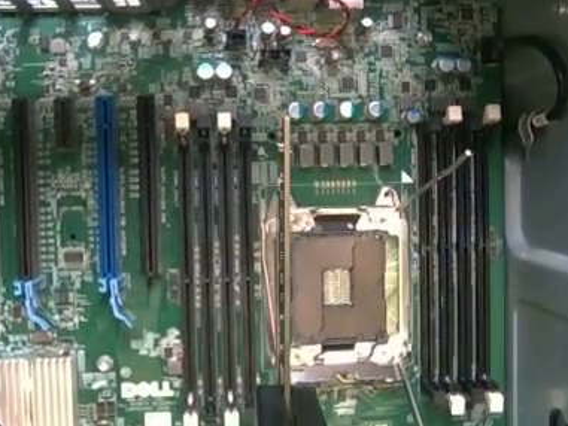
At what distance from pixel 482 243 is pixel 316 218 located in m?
0.090

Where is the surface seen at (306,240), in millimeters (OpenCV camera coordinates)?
(11, 14, 311)

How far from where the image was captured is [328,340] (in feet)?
1.036

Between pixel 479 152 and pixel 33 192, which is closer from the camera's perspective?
pixel 33 192

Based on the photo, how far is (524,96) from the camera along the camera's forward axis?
0.303 metres

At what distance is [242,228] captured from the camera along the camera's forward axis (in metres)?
0.307

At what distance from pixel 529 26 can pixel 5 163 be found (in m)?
0.271

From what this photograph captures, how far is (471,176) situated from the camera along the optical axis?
0.320 metres

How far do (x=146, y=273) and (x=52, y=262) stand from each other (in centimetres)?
5.0

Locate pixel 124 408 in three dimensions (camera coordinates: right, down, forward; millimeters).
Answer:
(-84, 102, 306)

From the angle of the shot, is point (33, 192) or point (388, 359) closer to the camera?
point (33, 192)

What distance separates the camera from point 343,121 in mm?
311

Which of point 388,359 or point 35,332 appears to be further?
point 388,359

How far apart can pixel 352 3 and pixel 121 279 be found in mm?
178

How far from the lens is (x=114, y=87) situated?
0.965ft

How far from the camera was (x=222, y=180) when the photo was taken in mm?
303

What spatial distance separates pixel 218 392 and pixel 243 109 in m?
0.148

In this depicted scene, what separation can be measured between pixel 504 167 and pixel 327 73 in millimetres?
109

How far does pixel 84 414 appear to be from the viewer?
0.995 ft

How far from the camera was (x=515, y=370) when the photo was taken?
0.325 meters

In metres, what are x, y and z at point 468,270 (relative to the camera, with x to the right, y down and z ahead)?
(0.098, 0.030, 0.323)
